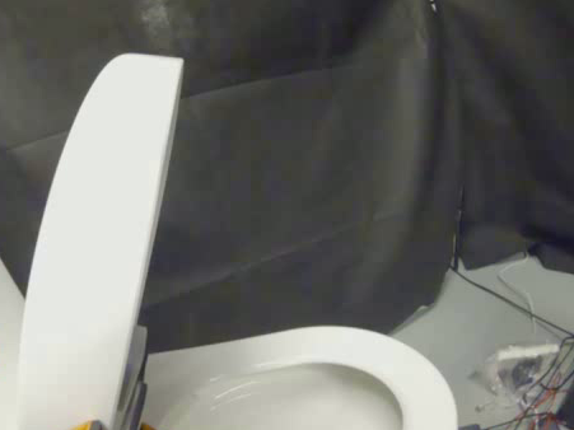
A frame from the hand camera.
> What's the z-distance of the spot at (456,146) from the camera? Answer in a sentence.
The range from the camera to the spot at (456,146) is 1055 mm.
> Looking at this photo, what's the depth of the seat at (413,392)? Answer in a sentence.
The seat at (413,392) appears at a camera distance of 388 mm.
> how far apart the seat at (413,392) and the spot at (279,251)
Answer in a sentence.
The Euclidean distance from the seat at (413,392) to the spot at (279,251) measures 462 mm.
> the depth at the spot at (187,134)? Answer in a sentence.
Looking through the camera, the spot at (187,134) is about 654 mm away.
> The spot at (31,120) or the spot at (227,112), which one's closer? Answer in a sentence.
Comparing how far the spot at (227,112) and the spot at (31,120) are from the camera, the nearer is the spot at (31,120).
> distance camera the spot at (288,419)
Tell me briefly.
The spot at (288,419) is at a depth of 447 mm.
> Can you tell how far the spot at (340,88) is from the camera? Answer in a sentence.
Measured from the camera, the spot at (340,88) is 807 mm away.
> Estimate the distance that separates the spot at (187,134) and the spot at (340,88). Answer in a sentence.
Measured in 3D, the distance from the spot at (187,134) to the spot at (340,88) is 345 mm.
